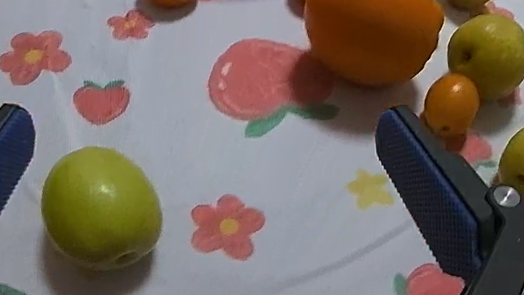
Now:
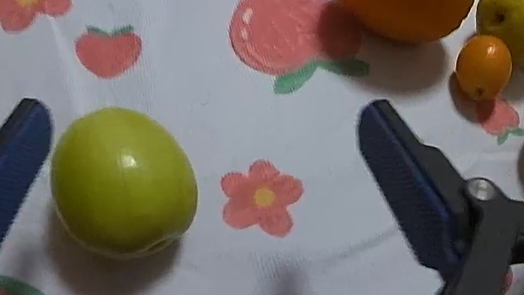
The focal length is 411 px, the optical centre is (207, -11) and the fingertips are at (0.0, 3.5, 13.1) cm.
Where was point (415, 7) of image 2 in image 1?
[378, 54]
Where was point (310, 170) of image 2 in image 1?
[273, 203]
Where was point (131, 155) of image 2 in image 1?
[102, 181]
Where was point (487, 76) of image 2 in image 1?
[451, 114]
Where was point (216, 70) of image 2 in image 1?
[194, 117]
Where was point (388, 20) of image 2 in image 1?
[355, 67]
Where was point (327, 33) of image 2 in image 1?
[298, 81]
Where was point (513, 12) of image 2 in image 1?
[478, 50]
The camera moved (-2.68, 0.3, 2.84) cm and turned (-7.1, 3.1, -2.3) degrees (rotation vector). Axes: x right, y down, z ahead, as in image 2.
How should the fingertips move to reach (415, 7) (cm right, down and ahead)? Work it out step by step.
In image 1: (378, 54)
Lens distortion: too large to triangulate
Depth by eye ≈ 18.9 cm
Right of the camera ≈ 10.6 cm
Down from the camera ≈ 0.9 cm
From the fingertips = (right, down, depth) - fingertips = (10.6, 0.9, 18.9) - (0.0, 3.5, 13.1) = (10.6, -2.6, 5.8) cm
Is that point where the fingertips would close? no
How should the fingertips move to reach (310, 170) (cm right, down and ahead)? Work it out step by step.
In image 1: (273, 203)
Lens distortion: large, but it has little effect on this depth
With the camera's turn undone = (273, 203) rotated by (7.1, -3.1, 2.3) degrees = (240, 143)
Shift in x = 240 - 310 = -70 px
Pixels from centre = 240 - 207 = 33 px
Depth = (focal length * move right - pixels from centre * move ahead) / shift = (411 * (-2.68) - 33 * 2.84) / (-70) = (-1101.48 - 93.72) / (-70) = -1195.2 / (-70) = 17.1 cm
Right of the camera ≈ 4.7 cm
Down from the camera ≈ 8.2 cm
From the fingertips = (right, down, depth) - fingertips = (4.7, 8.2, 17.1) - (0.0, 3.5, 13.1) = (4.7, 4.7, 4.0) cm
Is that point where the fingertips would close? no
